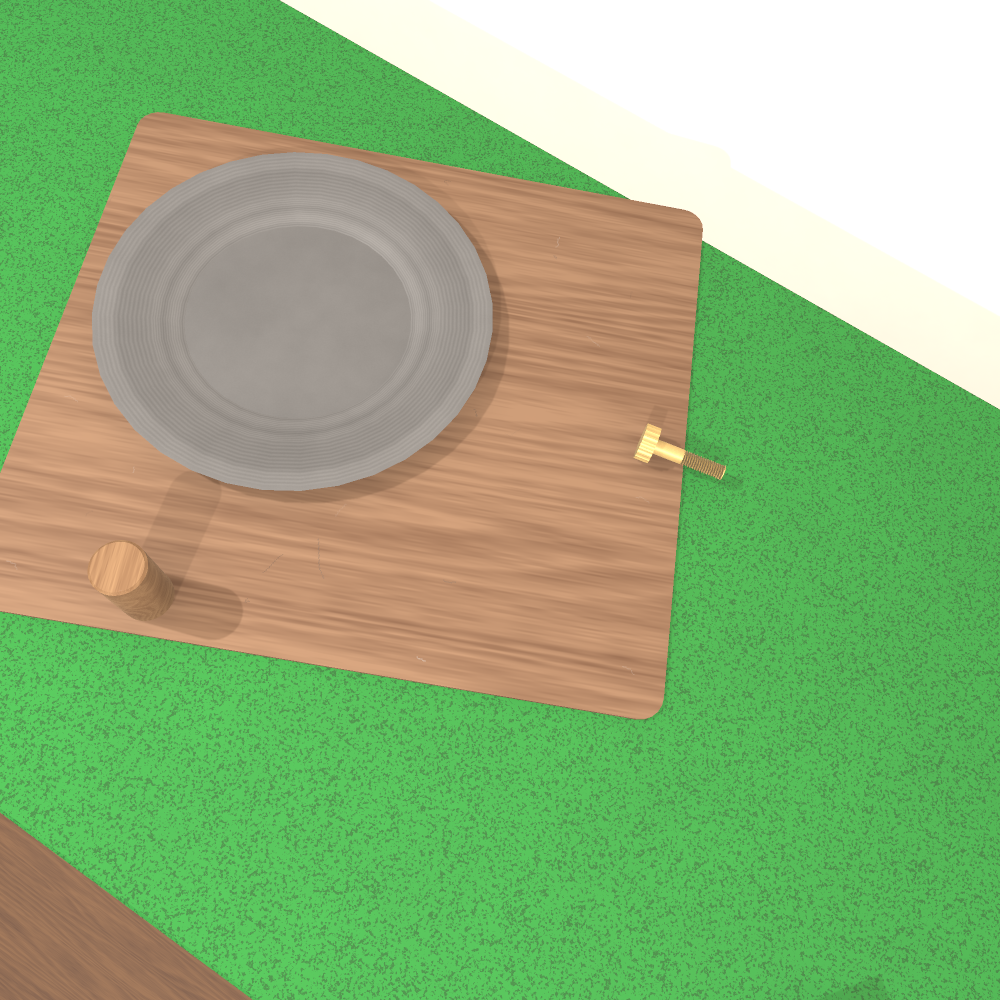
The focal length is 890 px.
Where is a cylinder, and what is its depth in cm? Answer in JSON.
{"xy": [131, 580], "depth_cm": 46.4}
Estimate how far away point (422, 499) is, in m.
0.557
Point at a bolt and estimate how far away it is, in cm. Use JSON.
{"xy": [673, 453], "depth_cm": 56.6}
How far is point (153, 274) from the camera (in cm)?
58.5
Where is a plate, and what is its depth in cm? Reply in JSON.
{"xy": [292, 321], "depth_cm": 59.0}
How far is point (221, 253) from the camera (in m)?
0.604
